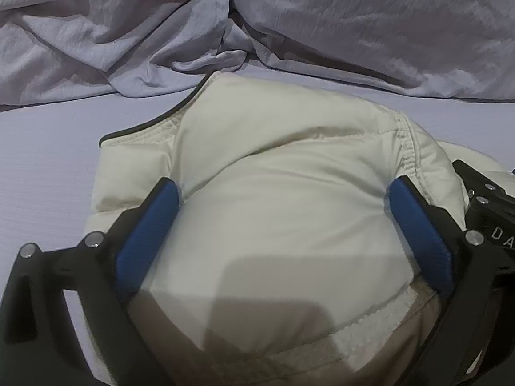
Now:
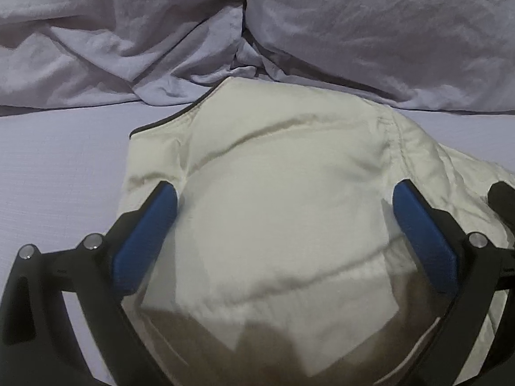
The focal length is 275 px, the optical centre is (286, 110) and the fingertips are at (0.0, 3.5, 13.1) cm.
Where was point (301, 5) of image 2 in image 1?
out of view
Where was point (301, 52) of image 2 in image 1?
[296, 33]
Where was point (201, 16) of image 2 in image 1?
out of view
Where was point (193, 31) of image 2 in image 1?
[174, 13]
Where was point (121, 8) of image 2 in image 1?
out of view
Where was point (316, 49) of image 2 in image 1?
[313, 29]
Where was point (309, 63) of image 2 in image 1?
[306, 45]
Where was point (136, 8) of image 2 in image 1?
out of view
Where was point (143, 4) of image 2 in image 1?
out of view
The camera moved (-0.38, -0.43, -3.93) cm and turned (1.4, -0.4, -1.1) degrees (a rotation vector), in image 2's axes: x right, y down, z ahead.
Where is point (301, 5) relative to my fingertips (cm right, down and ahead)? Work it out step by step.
Match in image 1: out of view, so can't triangulate
Depth ≈ 26.8 cm
Right of the camera ≈ 1.6 cm
Down from the camera ≈ -10.9 cm
Offset = (right, down, depth) − fingertips = (1.6, -10.9, 26.8) − (0.0, 3.5, 13.1) = (1.6, -14.4, 13.7) cm
Would the fingertips close on that exact spot? no
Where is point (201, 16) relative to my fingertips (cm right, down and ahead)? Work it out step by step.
Match in image 1: out of view, so can't triangulate
Depth ≈ 29.4 cm
Right of the camera ≈ -9.7 cm
Down from the camera ≈ -11.0 cm
Offset = (right, down, depth) − fingertips = (-9.7, -11.0, 29.4) − (0.0, 3.5, 13.1) = (-9.7, -14.5, 16.3) cm
Would the fingertips close on that exact spot? no
